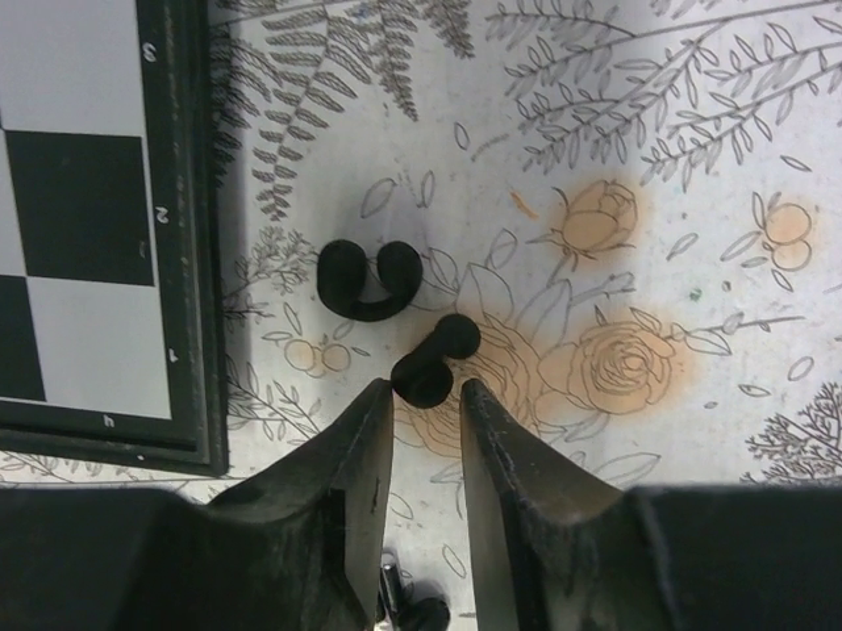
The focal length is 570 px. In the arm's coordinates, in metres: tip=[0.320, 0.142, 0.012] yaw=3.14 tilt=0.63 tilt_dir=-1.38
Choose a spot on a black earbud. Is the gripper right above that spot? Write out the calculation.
Black earbud: pixel (344, 266)
Spot straight below the gripper: (430, 381)
Error right in the image ≈ -0.020 m
Error up in the image ≈ 0.033 m
Image right, in the arm's axes = (cos(yaw), sin(yaw)) = (cos(3.14), sin(3.14)) = (-1.000, 0.002)
Image up, in the arm's axes = (-sin(yaw), cos(yaw)) = (-0.002, -1.000)
Move = error right × image right + error up × image up = -0.020 × (-1.000, 0.002) + 0.033 × (-0.002, -1.000) = (0.020, -0.033) m
New position = tip + move = (0.320, 0.142) + (0.020, -0.033) = (0.340, 0.109) m
Length of the move = √(0.020² + (-0.033)²) = 0.039 m
Lined up (within 0.02 m)? 0.039 ≥ 0.02, so no
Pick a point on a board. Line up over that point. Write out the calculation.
Board: pixel (45, 316)
Spot straight below the gripper: (430, 381)
Error right in the image ≈ -0.097 m
Error up in the image ≈ 0.021 m
Image right, in the arm's axes = (cos(yaw), sin(yaw)) = (cos(3.14), sin(3.14)) = (-1.000, 0.002)
Image up, in the arm's axes = (-sin(yaw), cos(yaw)) = (-0.002, -1.000)
Move = error right × image right + error up × image up = -0.097 × (-1.000, 0.002) + 0.021 × (-0.002, -1.000) = (0.097, -0.021) m
New position = tip + move = (0.320, 0.142) + (0.097, -0.021) = (0.417, 0.121) m
Length of the move = √(0.097² + (-0.021)²) = 0.099 m
Lined up already (within 0.02 m)? 0.099 ≥ 0.02, so no
